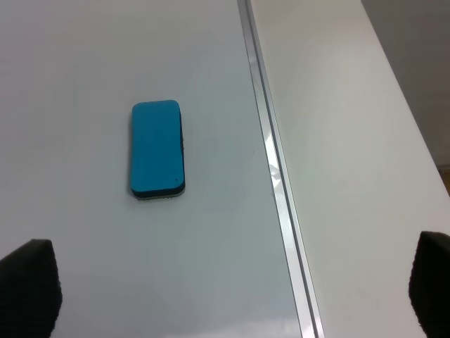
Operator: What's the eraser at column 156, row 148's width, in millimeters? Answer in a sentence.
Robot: That'd be about 52 mm.
